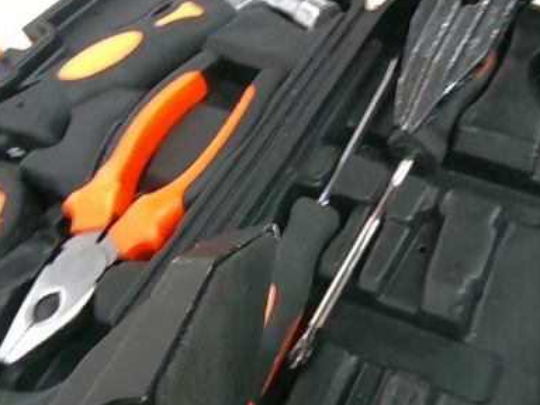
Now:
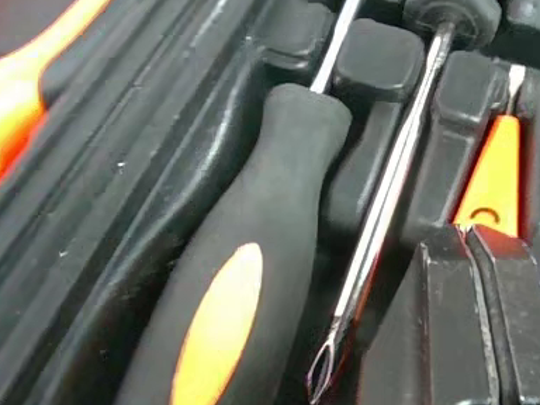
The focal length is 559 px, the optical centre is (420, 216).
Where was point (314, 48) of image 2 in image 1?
[325, 173]
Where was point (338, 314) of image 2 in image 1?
[310, 325]
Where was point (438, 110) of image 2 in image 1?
[389, 212]
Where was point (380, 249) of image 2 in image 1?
[343, 291]
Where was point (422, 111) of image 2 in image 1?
[379, 214]
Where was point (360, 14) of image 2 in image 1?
[357, 150]
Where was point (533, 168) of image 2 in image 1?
[437, 248]
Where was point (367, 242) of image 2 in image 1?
[335, 287]
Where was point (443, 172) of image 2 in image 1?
[385, 249]
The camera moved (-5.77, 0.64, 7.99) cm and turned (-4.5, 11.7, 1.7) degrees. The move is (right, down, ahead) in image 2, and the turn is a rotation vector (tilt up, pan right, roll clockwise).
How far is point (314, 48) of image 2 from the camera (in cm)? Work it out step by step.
Match in image 1: (325, 173)
Lens distortion: small
Without the rotation = (325, 173) rotated by (4.5, -11.7, -1.7) degrees = (198, 129)
Disparity in x = 198 - 314 = -116 px
Pixels from centre = 198 - 420 = -222 px
Depth = (focal length * move right - pixels from centre * move ahead) / disparity = (559 * (-5.77) - (-222) * 7.99) / (-116) = (-3225.43 - (-1773.78)) / (-116) = -1451.65 / (-116) = 12.5 cm
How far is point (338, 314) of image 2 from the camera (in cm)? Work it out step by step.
Match in image 1: (310, 325)
Lens distortion: small
Without the rotation = (310, 325) rotated by (4.5, -11.7, -1.7) degrees = (190, 290)
Disparity in x = 190 - 338 = -148 px
Pixels from centre = 190 - 420 = -230 px
Depth = (focal length * move right - pixels from centre * move ahead) / disparity = (559 * (-5.77) - (-230) * 7.99) / (-148) = (-3225.43 - (-1837.7)) / (-148) = -1387.73 / (-148) = 9.4 cm
